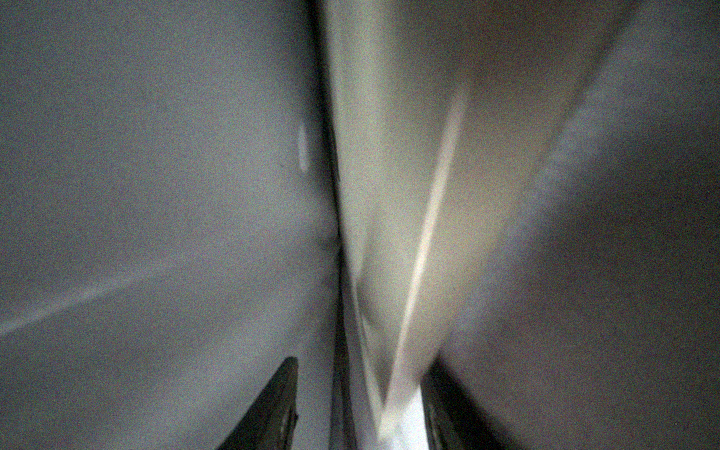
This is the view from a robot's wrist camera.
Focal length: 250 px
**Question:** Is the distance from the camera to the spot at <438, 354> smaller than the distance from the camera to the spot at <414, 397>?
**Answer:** yes

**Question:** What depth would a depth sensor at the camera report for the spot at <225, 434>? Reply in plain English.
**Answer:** About 12.5 centimeters.

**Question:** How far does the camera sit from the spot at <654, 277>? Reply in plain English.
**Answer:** It's roughly 3.0 centimeters from the lens.

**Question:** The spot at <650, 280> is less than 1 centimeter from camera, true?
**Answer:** no

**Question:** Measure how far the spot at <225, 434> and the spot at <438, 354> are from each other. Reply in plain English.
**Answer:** I get 11.5 centimeters.

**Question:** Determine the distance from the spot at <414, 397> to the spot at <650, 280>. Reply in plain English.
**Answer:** My estimate is 10.8 centimeters.

